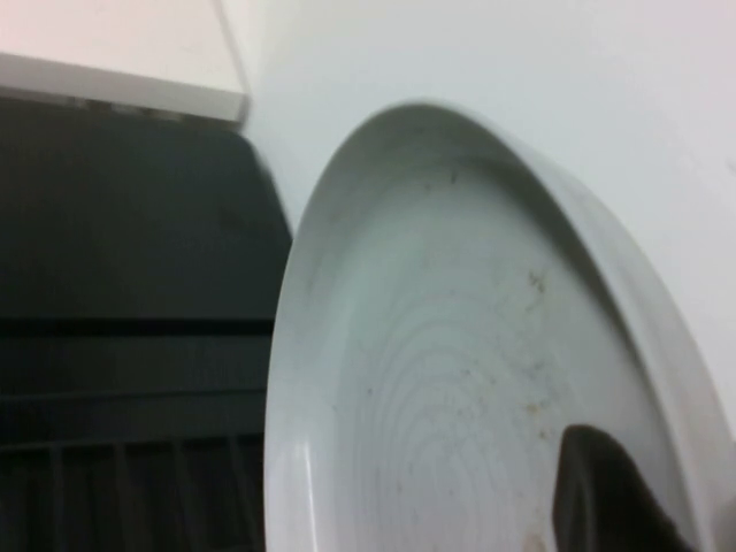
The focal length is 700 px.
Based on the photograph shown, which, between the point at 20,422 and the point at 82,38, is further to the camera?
the point at 82,38

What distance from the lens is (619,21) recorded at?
0.307 m

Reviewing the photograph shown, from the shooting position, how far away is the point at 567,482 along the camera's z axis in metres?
0.110

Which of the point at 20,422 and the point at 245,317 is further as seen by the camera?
the point at 245,317

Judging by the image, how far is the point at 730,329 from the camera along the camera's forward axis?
0.865 ft

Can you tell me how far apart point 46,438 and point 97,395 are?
34 millimetres

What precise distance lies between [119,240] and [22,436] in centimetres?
17.7

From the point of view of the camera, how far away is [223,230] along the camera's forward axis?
53.2 centimetres

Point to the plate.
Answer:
[460, 392]

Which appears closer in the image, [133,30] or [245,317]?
[245,317]

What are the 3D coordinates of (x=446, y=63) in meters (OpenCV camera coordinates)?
(0.047, -0.134, 0.412)

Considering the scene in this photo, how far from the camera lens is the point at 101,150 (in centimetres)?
54.2

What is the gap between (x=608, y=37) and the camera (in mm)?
311

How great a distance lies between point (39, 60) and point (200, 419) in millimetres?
425

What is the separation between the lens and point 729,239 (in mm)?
264

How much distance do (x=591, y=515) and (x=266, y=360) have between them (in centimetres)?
38.7

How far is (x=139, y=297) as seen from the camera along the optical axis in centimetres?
46.0

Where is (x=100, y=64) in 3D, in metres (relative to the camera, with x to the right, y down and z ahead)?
(-0.248, -0.211, 0.658)
